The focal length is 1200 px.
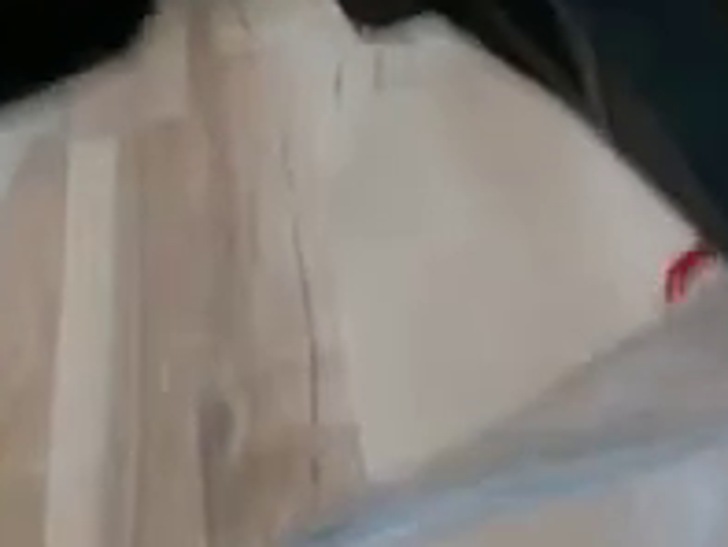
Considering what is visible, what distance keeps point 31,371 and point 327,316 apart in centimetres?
9.1

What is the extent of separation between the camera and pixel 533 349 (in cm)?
33.0

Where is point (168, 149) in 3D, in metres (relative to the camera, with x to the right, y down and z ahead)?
(-0.066, -0.042, 0.439)

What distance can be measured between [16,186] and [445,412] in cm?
19.8

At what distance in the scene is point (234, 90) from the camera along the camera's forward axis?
1.497ft

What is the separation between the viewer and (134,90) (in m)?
0.471

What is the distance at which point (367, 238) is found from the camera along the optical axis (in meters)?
0.380

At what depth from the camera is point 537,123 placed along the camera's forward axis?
1.311 feet

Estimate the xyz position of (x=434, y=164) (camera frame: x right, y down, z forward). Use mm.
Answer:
(24, -35, 397)

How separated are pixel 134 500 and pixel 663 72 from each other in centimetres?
25.1

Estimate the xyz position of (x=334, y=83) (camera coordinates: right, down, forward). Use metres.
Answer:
(-0.008, -0.067, 0.445)

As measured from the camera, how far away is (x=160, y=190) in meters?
0.423

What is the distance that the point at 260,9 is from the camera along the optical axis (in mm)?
492

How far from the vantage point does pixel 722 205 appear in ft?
0.343

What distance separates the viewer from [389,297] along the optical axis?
0.359 metres

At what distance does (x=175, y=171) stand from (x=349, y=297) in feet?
0.321
